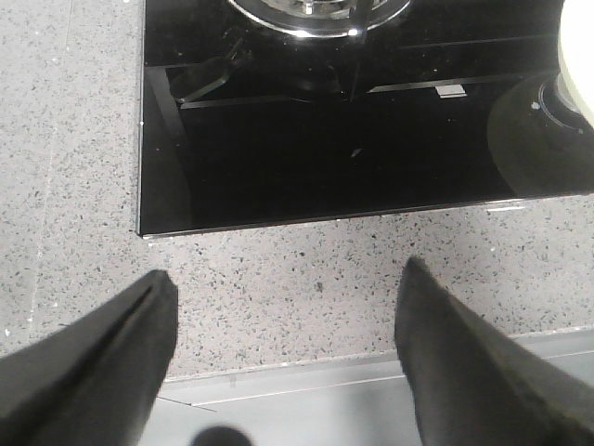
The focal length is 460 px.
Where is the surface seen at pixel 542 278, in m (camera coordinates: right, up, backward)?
(0.153, -0.046, -0.288)

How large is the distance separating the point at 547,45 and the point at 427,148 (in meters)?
0.143

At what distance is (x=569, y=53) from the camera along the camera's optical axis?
0.981 feet

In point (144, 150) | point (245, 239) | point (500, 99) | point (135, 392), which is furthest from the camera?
point (500, 99)

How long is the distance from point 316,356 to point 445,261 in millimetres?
101

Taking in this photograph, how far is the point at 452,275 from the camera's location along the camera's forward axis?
28.8 cm

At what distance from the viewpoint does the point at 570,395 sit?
6.6cm

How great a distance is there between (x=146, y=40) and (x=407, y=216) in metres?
0.242

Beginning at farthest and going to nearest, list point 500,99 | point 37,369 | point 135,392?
1. point 500,99
2. point 135,392
3. point 37,369

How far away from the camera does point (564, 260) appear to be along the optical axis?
29.3cm

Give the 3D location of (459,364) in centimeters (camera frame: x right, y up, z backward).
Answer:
(3.0, -3.0, -8.6)

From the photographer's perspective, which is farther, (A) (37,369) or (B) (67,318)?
(B) (67,318)

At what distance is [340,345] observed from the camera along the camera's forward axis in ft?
0.878

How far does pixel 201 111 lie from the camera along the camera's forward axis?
0.332 meters

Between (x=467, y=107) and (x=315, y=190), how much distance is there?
133mm

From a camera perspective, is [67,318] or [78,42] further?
[78,42]

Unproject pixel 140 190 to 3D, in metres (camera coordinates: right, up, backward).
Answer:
(-0.104, 0.009, -0.304)

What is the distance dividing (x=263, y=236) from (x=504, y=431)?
0.231 m

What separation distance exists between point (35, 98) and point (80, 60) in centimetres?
4.4

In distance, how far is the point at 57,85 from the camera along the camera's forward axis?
0.343 m

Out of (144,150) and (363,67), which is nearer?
(144,150)

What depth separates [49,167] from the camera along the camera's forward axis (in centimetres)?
31.3

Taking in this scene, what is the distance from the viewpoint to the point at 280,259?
0.289m
